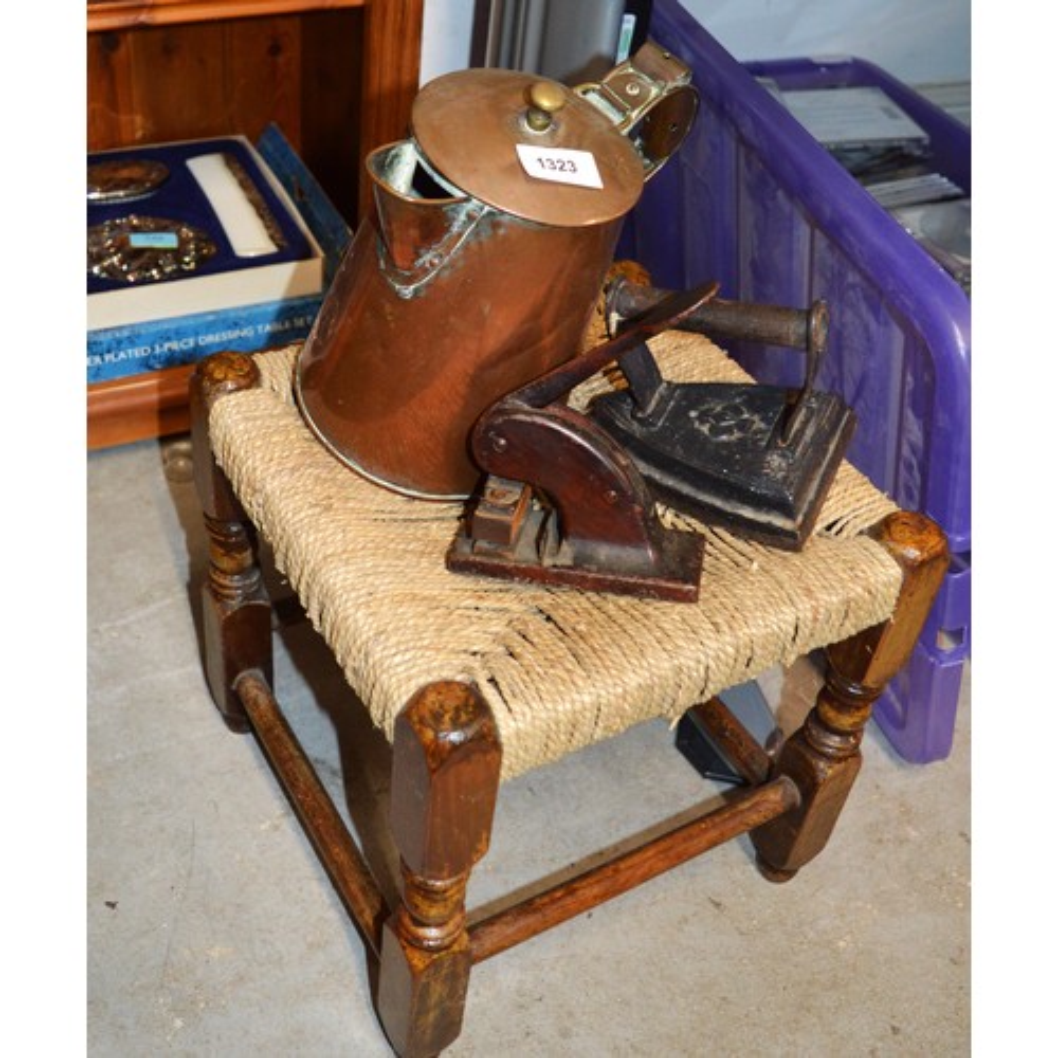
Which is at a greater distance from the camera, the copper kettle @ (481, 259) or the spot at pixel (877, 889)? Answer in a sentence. Between the copper kettle @ (481, 259) and the spot at pixel (877, 889), the more distant from the lens is the spot at pixel (877, 889).
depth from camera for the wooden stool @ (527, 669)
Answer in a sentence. The z-distance from the camera to the wooden stool @ (527, 669) is 106.6 centimeters.
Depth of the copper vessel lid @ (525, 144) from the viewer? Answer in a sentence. The camera sees the copper vessel lid @ (525, 144) at a depth of 107.3 centimeters.
